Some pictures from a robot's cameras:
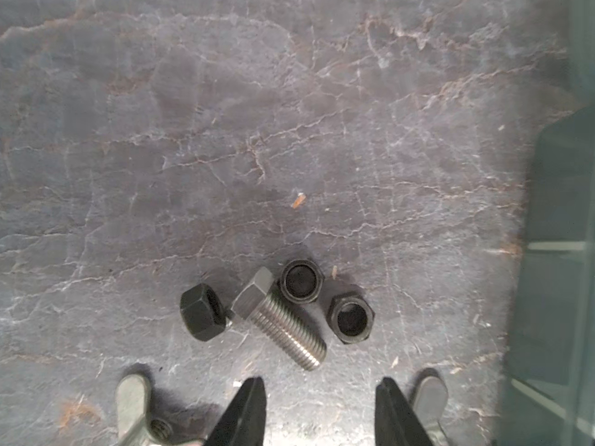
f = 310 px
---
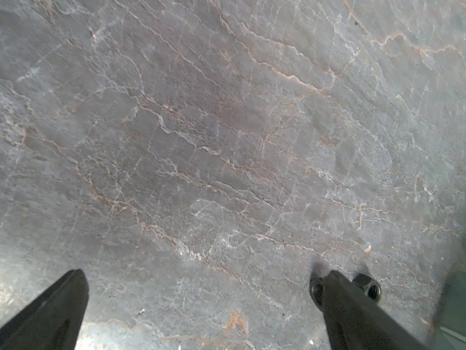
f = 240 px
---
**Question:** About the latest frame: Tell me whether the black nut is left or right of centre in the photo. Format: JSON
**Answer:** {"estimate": "right"}

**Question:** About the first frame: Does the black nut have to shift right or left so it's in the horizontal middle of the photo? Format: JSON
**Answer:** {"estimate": "right"}

